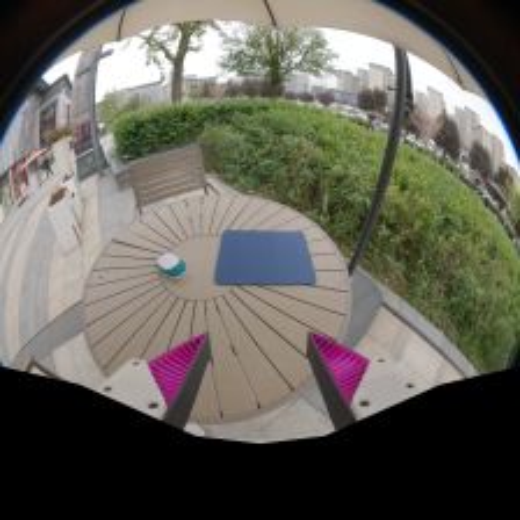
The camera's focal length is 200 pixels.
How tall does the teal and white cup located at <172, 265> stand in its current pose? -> 3.4 cm
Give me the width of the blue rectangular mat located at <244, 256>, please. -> 25.0 cm
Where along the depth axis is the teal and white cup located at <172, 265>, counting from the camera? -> 47.4 cm
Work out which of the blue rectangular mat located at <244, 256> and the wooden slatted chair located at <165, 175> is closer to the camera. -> the blue rectangular mat
